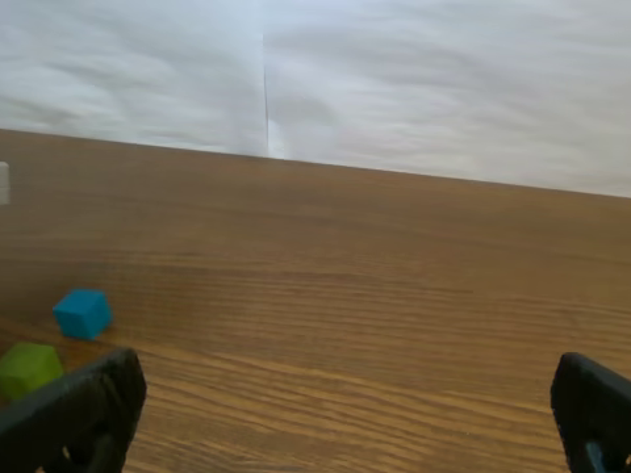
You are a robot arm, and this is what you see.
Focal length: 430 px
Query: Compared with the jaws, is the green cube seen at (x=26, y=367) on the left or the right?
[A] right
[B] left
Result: B
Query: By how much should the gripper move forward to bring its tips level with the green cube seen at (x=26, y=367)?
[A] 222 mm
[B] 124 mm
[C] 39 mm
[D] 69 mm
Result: B
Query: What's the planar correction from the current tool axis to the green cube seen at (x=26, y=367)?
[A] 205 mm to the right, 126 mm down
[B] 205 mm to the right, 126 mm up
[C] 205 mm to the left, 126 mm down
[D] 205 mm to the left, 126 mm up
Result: C
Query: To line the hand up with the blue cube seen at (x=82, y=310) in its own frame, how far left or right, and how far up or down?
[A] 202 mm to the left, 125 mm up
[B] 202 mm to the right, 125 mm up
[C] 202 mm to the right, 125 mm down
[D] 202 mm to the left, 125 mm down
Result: D
